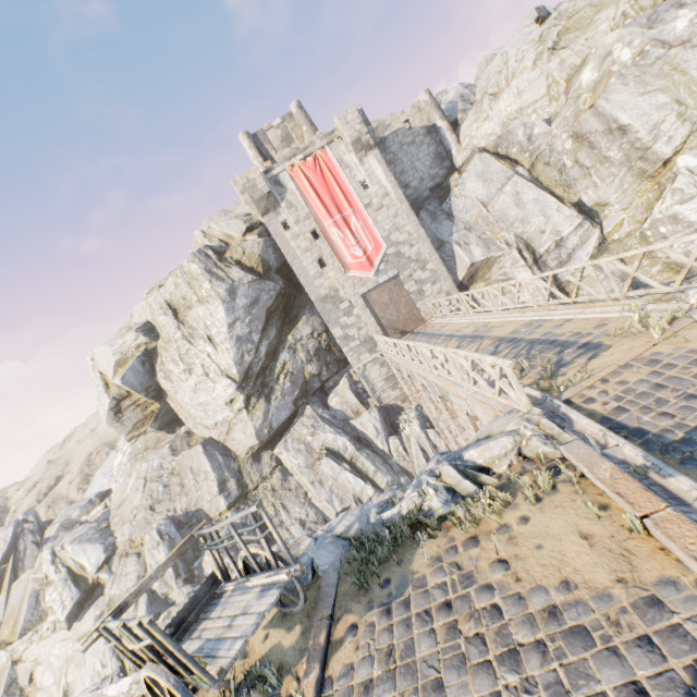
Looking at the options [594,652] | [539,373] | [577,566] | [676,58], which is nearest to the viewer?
[594,652]

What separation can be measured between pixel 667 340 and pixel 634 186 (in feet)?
59.9

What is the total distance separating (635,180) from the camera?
18.8m

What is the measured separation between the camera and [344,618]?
14.9 ft

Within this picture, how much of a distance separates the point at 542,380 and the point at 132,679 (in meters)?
8.46

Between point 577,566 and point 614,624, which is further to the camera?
point 577,566

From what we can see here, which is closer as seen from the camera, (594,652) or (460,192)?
(594,652)

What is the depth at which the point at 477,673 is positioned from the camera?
3.12 metres

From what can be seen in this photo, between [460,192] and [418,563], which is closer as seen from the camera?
[418,563]

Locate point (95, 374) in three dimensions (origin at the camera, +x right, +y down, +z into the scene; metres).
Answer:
(-21.62, 2.18, 29.75)

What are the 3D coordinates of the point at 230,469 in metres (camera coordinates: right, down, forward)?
(-8.05, 8.27, 23.73)

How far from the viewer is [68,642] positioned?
20250mm

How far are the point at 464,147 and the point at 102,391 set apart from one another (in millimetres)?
33902

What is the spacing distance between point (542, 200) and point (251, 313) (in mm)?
20336

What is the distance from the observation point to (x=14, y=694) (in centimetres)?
1931

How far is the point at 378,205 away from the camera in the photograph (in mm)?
23578

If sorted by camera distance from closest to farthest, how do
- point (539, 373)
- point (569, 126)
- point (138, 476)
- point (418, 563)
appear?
point (418, 563) < point (539, 373) < point (569, 126) < point (138, 476)

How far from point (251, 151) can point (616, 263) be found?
27548 mm

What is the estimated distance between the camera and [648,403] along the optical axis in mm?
5270

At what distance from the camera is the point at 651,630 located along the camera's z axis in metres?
2.73

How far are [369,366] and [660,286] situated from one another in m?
17.9

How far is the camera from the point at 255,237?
26.1 m

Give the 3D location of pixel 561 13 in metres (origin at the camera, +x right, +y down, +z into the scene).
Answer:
(14.38, -22.61, 23.53)
